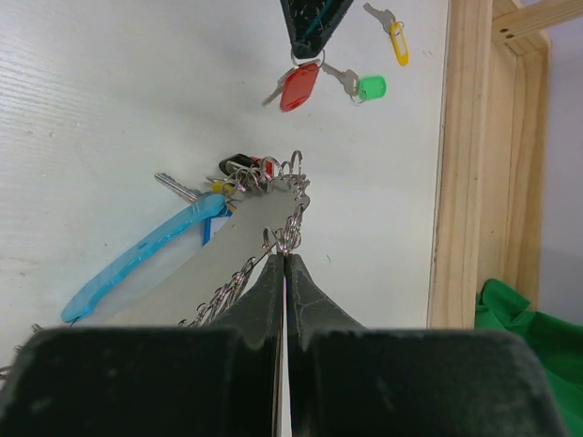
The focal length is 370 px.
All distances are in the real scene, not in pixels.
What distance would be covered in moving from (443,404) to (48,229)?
23.9 centimetres

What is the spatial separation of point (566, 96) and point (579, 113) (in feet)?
0.118

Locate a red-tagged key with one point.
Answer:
(299, 86)

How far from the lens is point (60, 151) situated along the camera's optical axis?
21.6 centimetres

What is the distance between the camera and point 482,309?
1.510 feet

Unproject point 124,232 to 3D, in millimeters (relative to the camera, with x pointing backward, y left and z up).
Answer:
(-239, 109, -9)

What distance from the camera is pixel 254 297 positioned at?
3.81 inches

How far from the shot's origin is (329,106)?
355mm

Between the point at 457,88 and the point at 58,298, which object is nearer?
the point at 58,298

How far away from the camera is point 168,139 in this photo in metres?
0.256

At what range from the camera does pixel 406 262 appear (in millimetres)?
437

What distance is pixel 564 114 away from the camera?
57.8cm

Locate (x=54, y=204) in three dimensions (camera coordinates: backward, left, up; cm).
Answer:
(-21.4, 14.0, 0.8)

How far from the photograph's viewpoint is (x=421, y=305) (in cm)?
45.8

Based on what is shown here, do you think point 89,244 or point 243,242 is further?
point 89,244

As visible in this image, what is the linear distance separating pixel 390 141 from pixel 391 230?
0.331 feet

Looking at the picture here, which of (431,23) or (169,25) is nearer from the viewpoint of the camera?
(169,25)

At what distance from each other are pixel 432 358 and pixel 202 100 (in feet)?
0.890
